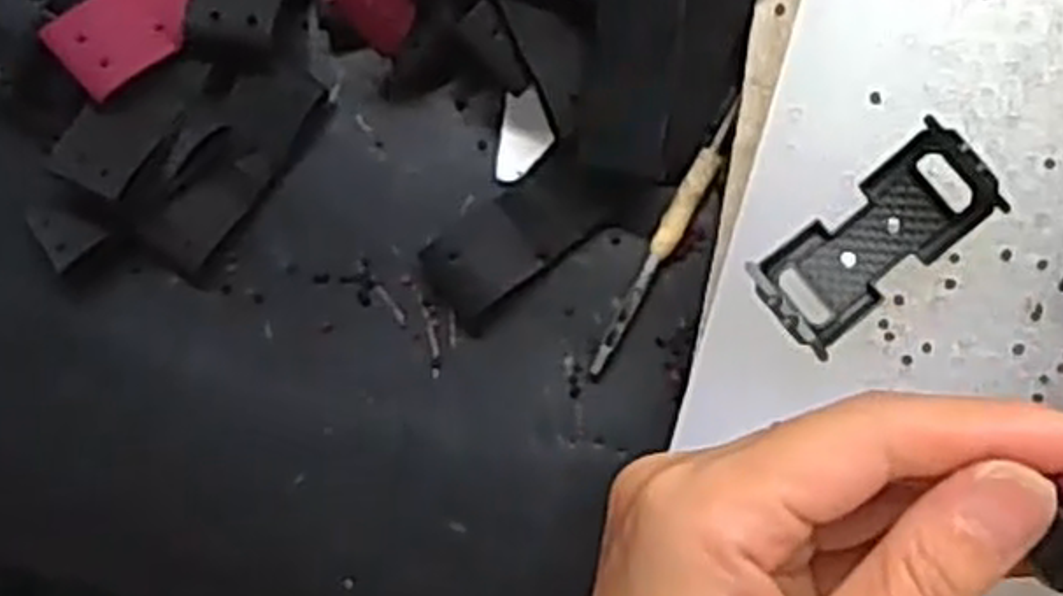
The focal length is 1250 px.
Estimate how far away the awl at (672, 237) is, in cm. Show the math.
Endpoints: (740, 101), (586, 374)
Real size ≈ 8.8 cm
Size in the image = √((740 - 586)² + (374 - 101)²) = 313 px
Distance from the camera = focal length · real size / size in the image = 1250 · 8.8 / 313 = 35.1 cm
